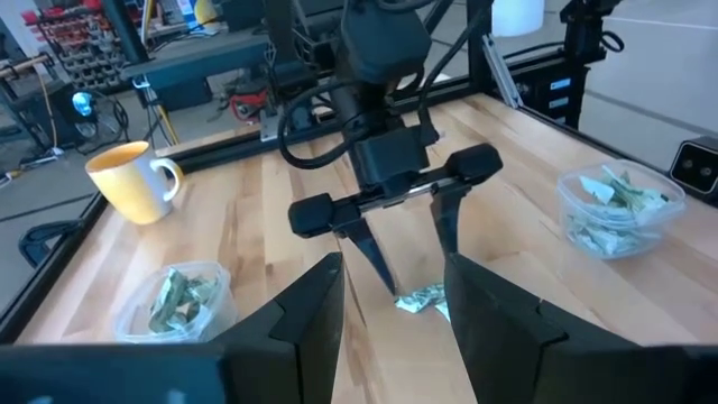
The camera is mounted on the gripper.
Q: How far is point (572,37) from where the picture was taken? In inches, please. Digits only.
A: 29.1
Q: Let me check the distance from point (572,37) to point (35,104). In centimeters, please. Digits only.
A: 438.0
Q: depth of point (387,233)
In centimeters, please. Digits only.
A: 41.8
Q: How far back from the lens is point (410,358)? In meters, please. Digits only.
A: 0.286
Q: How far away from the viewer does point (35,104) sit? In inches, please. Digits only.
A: 131.6
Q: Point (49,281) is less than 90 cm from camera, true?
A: yes
